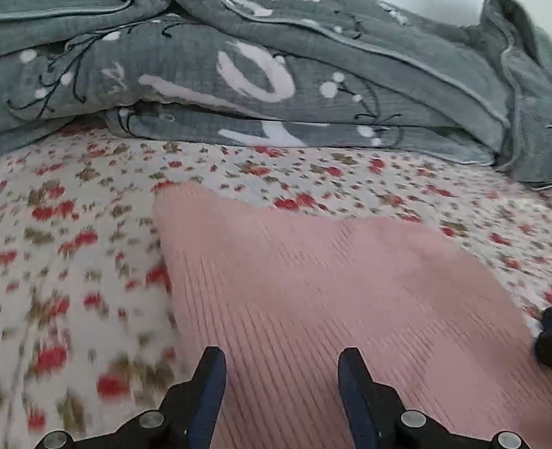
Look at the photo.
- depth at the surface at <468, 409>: 11.5 cm
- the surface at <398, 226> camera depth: 23.9 cm
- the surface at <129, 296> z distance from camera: 20.1 cm
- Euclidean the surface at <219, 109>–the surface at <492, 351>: 35.3 cm
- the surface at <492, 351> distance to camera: 14.1 cm
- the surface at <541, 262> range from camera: 32.5 cm
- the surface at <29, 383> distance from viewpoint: 13.6 cm
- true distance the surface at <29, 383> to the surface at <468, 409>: 23.2 cm
